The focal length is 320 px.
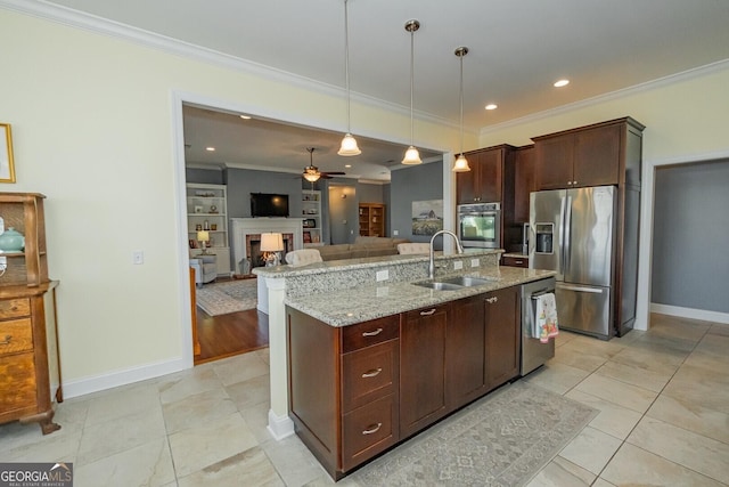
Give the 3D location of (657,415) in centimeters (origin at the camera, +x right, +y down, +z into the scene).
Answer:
(211, 124, 232)

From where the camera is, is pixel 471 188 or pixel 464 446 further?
pixel 471 188

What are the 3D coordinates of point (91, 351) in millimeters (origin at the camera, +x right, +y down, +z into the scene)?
(-2293, 909, 2707)

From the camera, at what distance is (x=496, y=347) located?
8.39 feet

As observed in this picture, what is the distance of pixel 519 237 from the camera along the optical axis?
5324 millimetres

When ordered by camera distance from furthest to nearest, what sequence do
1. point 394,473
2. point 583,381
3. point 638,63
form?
point 638,63
point 583,381
point 394,473

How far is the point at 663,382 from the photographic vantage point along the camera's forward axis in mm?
2789

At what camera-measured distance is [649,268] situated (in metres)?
4.09

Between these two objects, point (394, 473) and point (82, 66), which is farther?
point (82, 66)

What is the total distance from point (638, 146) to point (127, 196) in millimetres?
5643

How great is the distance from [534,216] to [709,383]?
90.7 inches

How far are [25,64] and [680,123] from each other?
645 cm

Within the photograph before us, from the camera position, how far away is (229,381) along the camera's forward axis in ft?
9.46

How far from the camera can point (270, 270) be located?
2125 mm

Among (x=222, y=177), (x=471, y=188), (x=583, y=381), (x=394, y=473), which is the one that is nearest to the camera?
(x=394, y=473)

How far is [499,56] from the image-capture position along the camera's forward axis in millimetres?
3256

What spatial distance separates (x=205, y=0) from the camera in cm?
240

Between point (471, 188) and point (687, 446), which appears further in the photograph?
point (471, 188)

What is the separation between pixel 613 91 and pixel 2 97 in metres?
6.22

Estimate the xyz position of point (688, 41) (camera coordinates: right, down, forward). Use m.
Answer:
(3.04, -1.89, 3.02)

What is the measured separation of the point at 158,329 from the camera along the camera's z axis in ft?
9.84

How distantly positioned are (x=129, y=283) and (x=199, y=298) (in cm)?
341

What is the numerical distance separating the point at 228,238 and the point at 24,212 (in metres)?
6.70
